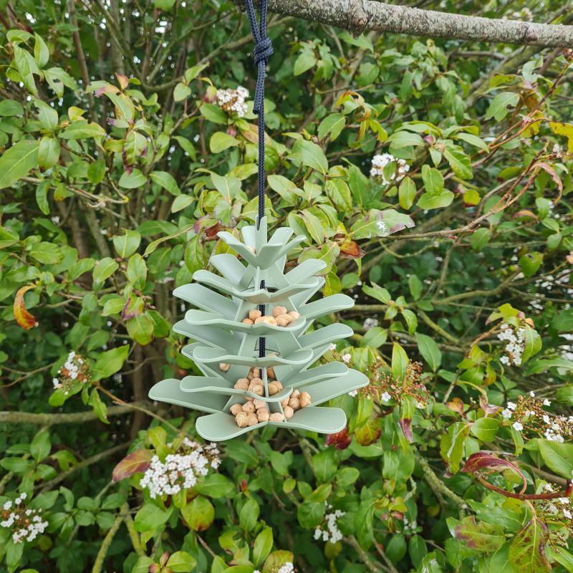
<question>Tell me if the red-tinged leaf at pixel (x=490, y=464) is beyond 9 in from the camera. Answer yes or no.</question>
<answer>yes</answer>
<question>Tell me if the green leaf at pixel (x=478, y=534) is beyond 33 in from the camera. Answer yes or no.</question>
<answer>no</answer>
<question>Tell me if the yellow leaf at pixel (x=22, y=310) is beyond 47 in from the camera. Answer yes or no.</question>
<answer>no</answer>
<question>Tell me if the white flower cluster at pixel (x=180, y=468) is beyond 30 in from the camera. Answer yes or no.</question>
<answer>no</answer>
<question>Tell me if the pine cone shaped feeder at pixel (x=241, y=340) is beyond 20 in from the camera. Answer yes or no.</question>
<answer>no</answer>
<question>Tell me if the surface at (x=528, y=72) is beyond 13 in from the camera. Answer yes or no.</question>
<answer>yes</answer>
